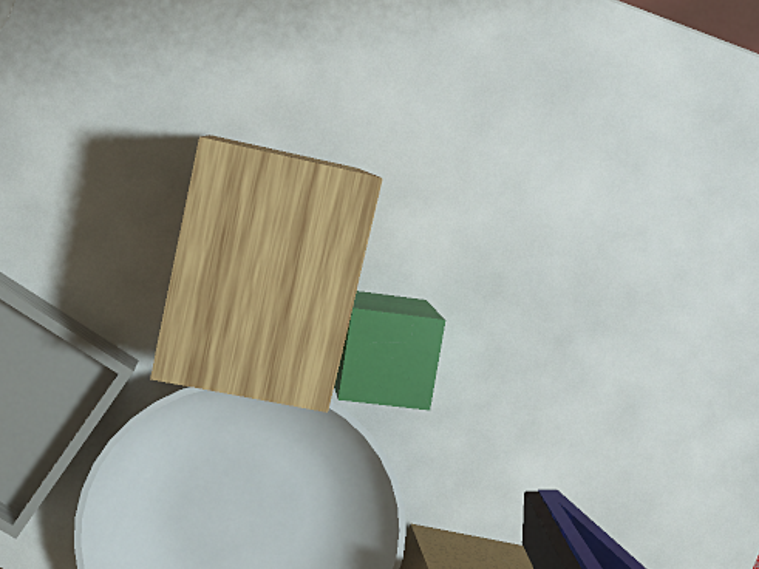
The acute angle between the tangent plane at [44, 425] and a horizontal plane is 0°.
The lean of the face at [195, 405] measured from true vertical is 46°.
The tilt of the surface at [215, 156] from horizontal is 0°.
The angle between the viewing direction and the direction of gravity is 14°.
